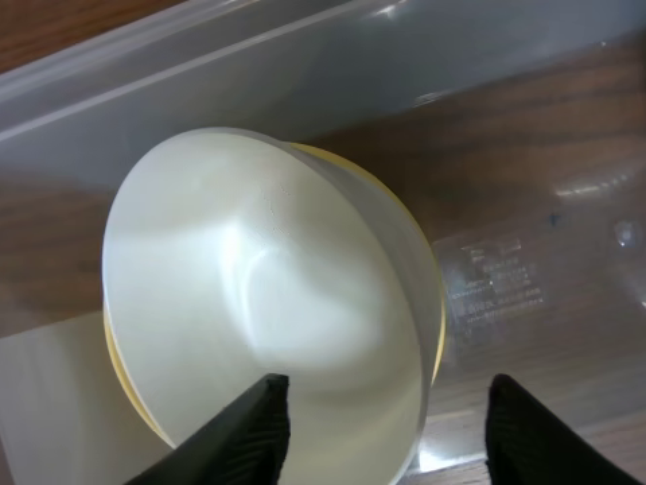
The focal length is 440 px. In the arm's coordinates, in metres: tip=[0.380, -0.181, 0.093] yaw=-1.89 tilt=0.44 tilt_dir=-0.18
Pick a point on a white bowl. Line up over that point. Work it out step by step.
White bowl: at (271, 275)
Going straight down, the gripper lands at: (390, 329)
Offset right in the image ≈ -0.049 m
Offset up in the image ≈ 0.020 m
Image right, in the arm's axes = (cos(yaw), sin(yaw)) = (cos(-1.89), sin(-1.89)) = (-0.314, -0.949)
Image up, in the arm's axes = (-sin(yaw), cos(yaw)) = (0.949, -0.314)
Move = offset right × image right + offset up × image up = -0.049 × (-0.314, -0.949) + 0.020 × (0.949, -0.314) = (0.034, 0.040) m
New position = tip + move = (0.380, -0.181) + (0.034, 0.040) = (0.414, -0.141) m
Length of the move = √(0.034² + 0.040²) = 0.052 m
Lined up to begin with (within 0.02 m)? 0.052 ≥ 0.02, so no
